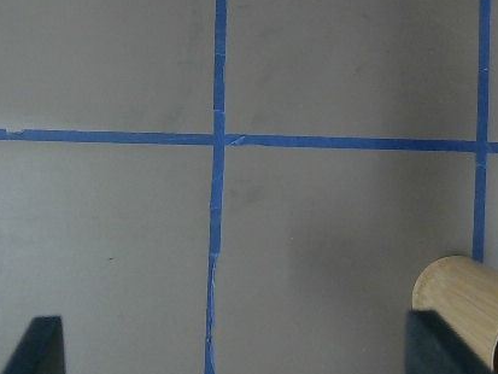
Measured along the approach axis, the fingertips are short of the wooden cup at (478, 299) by 0.25 m.
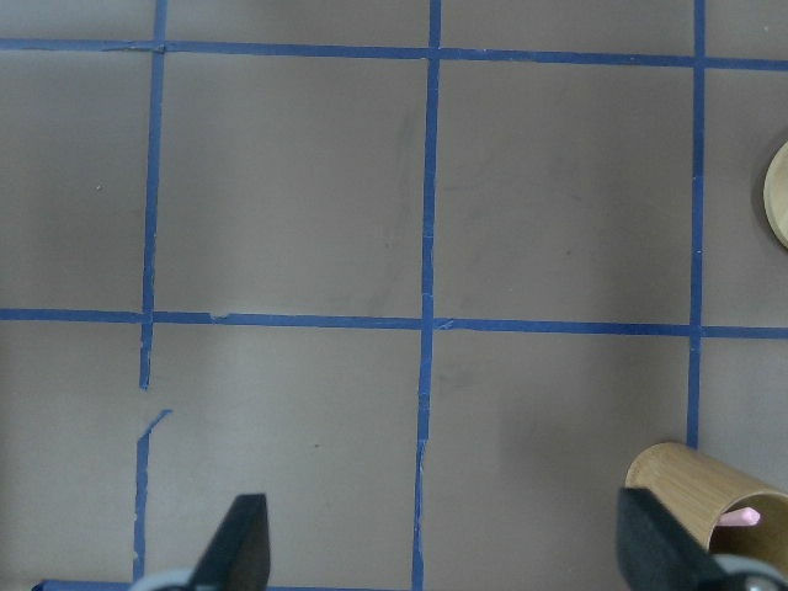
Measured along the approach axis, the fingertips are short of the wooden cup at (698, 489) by 0.24 m.
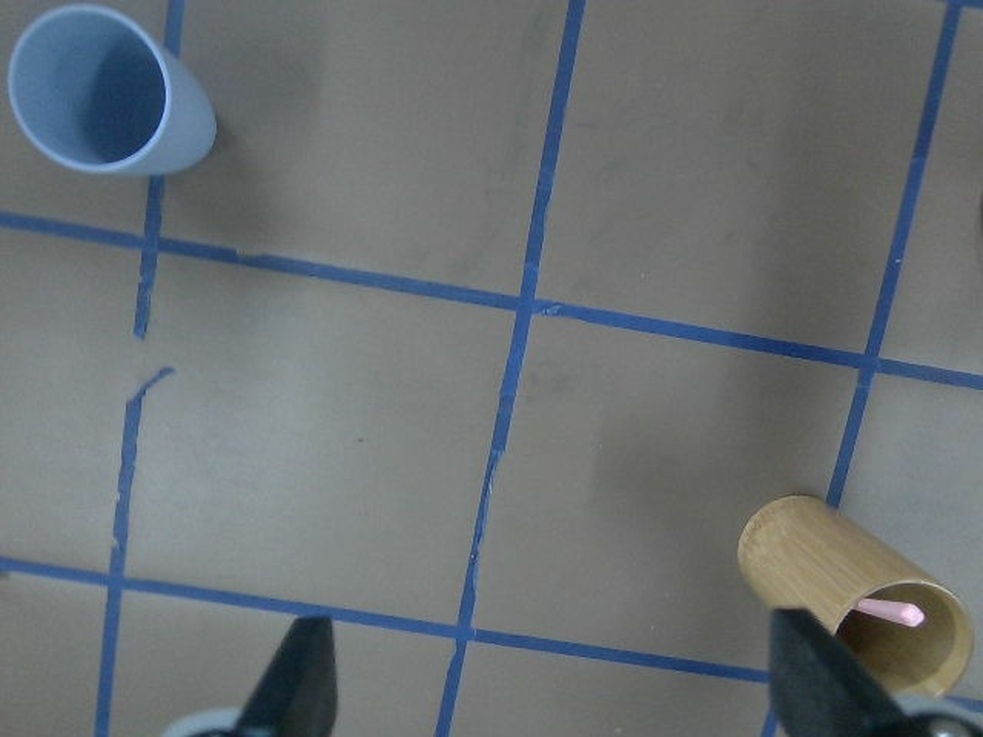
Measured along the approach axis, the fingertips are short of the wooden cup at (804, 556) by 0.25 m.
